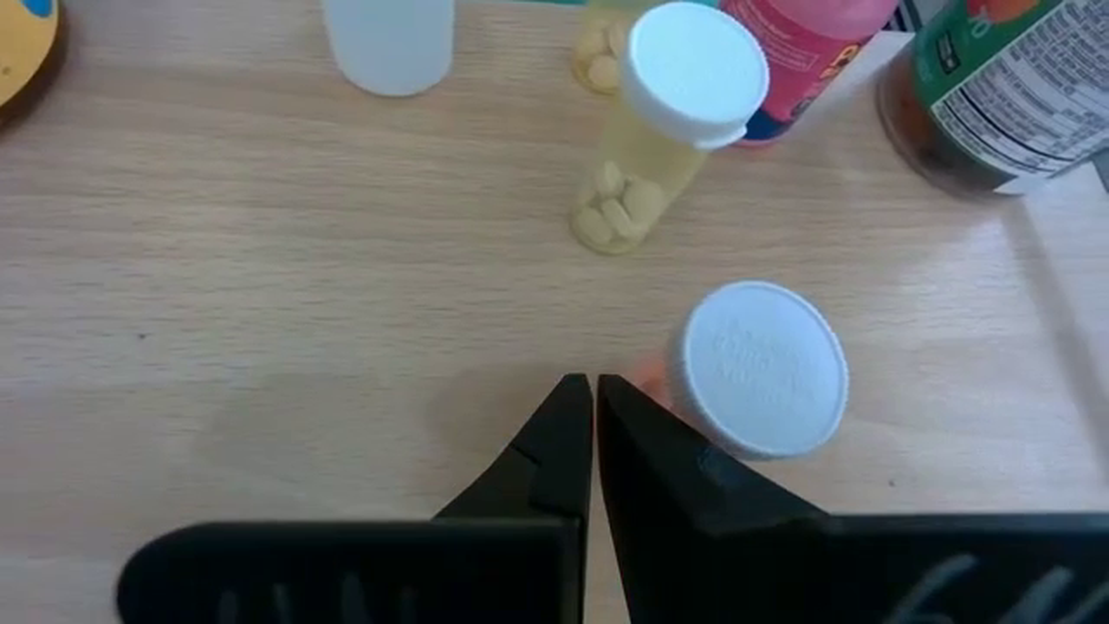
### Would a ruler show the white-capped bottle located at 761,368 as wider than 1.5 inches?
No

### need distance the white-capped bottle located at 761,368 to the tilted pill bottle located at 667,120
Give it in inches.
1.8

